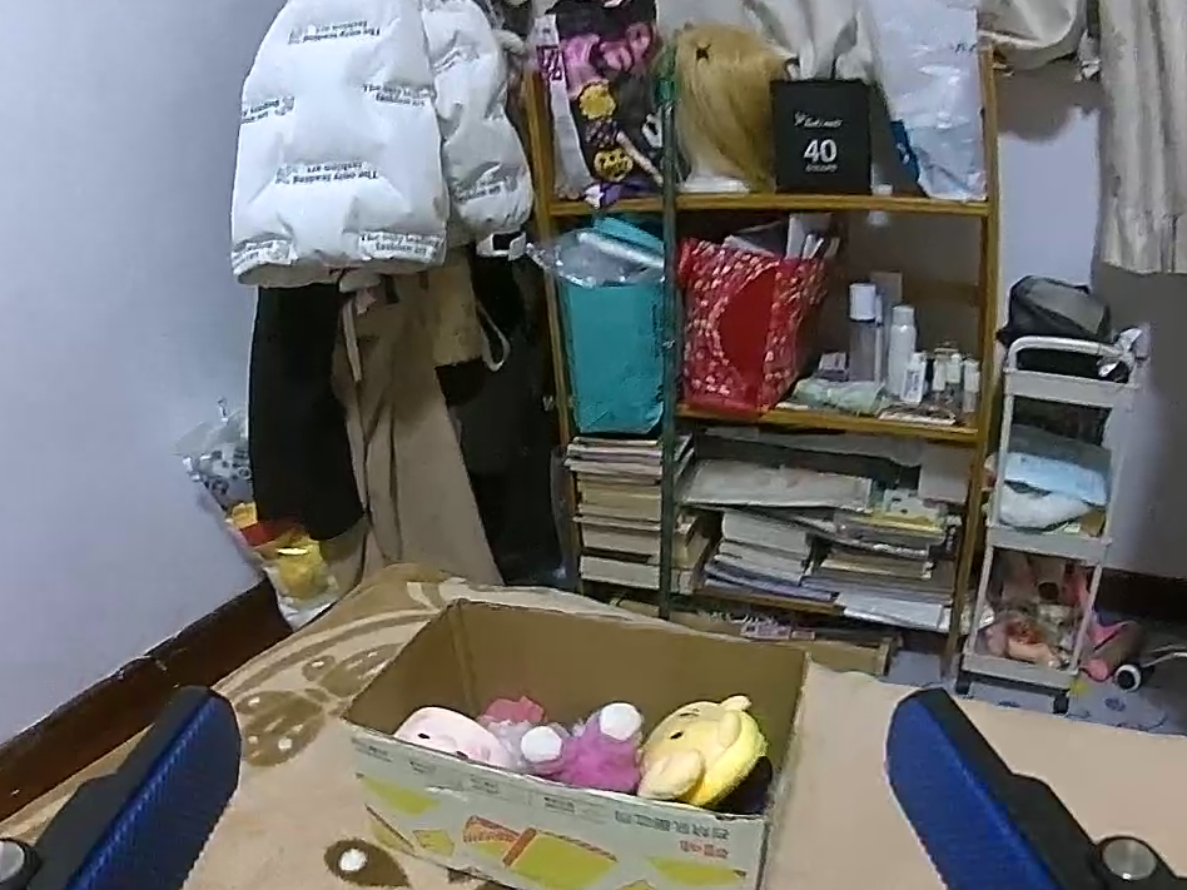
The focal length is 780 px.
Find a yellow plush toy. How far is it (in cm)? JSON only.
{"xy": [703, 750], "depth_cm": 35.2}
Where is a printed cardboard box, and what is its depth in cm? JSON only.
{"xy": [605, 853], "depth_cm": 36.8}
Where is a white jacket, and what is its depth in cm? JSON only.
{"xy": [382, 152], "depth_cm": 92.9}
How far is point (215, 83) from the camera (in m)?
1.238
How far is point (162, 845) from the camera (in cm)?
7.8
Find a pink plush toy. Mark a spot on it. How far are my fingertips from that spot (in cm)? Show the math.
Where the fingertips would meet: pixel (570, 684), depth ≈ 12.9 cm
Pink plush toy: pixel (599, 756), depth ≈ 36.4 cm
Forward = object depth - fingertip depth = 36.4 - 12.9 = 23.5 cm
Right of the fingertips ≈ 1.6 cm
Down from the fingertips ≈ 10.4 cm
Distance = sqrt(forward^2 + right^2 + down^2) = sqrt(23.5^2 + 1.6^2 + 10.4^2) = 25.7 cm
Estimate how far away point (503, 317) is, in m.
1.382
